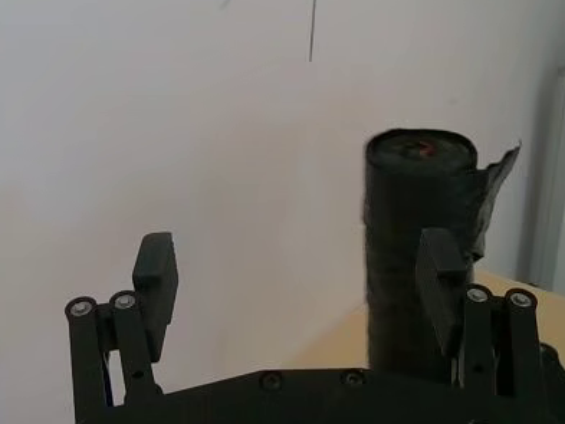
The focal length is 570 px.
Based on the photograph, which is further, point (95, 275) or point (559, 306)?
point (559, 306)

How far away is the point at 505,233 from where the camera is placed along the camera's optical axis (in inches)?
31.59

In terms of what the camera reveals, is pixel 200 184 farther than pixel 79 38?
Yes

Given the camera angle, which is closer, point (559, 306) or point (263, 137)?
point (263, 137)

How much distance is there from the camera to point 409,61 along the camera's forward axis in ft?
1.586

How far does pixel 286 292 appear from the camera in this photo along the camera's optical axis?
0.452 meters

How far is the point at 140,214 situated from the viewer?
32.0cm

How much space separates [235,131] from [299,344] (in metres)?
0.214

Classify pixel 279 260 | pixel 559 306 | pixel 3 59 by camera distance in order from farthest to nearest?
1. pixel 559 306
2. pixel 279 260
3. pixel 3 59

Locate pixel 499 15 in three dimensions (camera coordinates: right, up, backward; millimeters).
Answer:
(233, 212, -601)

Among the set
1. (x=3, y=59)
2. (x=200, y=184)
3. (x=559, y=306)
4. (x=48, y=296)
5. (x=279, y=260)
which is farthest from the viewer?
(x=559, y=306)

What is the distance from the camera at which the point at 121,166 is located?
0.985ft

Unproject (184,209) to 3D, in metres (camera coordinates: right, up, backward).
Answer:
(-0.060, 0.002, -0.346)

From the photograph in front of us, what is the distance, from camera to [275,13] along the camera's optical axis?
0.346 metres

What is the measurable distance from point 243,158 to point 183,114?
62mm

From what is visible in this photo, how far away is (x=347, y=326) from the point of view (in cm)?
53.7

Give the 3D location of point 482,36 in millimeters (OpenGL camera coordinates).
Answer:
(207, 181, -580)

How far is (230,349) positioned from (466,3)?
38.8cm

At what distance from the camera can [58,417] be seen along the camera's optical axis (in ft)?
0.988

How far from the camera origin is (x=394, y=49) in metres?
0.461

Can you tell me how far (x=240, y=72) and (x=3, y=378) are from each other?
0.210 m

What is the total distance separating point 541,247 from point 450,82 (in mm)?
415

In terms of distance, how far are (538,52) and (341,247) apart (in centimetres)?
43.3
